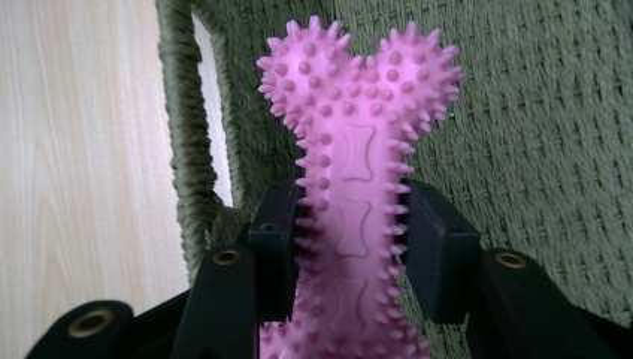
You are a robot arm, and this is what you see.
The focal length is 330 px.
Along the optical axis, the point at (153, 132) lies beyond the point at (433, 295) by 16 cm.
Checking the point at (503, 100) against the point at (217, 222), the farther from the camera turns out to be the point at (503, 100).
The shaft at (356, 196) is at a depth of 8 cm.
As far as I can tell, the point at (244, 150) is 15 cm from the camera.
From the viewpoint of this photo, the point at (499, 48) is 20 cm away.
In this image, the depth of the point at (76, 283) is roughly 23 cm.
